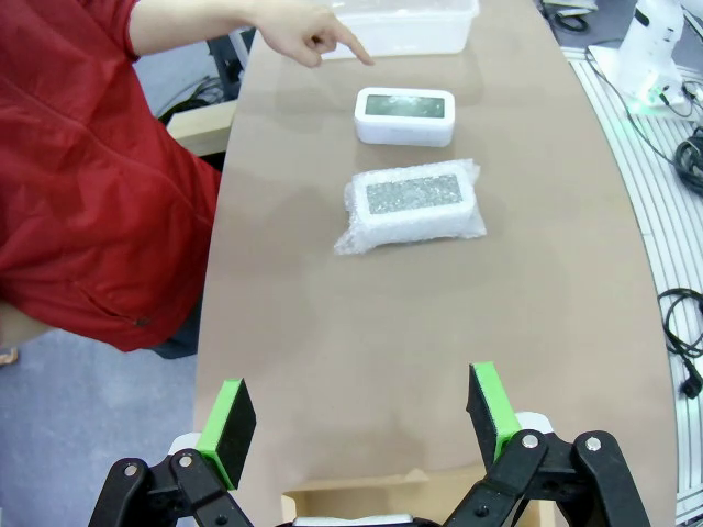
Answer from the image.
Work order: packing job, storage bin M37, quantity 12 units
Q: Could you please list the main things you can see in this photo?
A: Two white devices with screens, bubble wrap, a plastic tub, an open cardboard box, cables, gripper jaws, a person in red
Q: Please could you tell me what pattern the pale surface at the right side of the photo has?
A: It has long parallel ridges or grooves running along it.
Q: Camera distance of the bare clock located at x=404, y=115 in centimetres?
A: Around 51.0 cm.
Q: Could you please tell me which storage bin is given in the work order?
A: The storage bin given is M37.
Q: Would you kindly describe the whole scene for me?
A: A person in a red top stands beside a brown table and points a finger over it. On the table are two white devices with rectangular screens, one of them in bubble wrap, along with a white plastic tub. Black gripper parts with green pads reach in from the near edge, and cables lie on a ridged surface to the right.
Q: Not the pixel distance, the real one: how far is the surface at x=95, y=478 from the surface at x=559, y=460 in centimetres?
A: Around 186.7 cm.
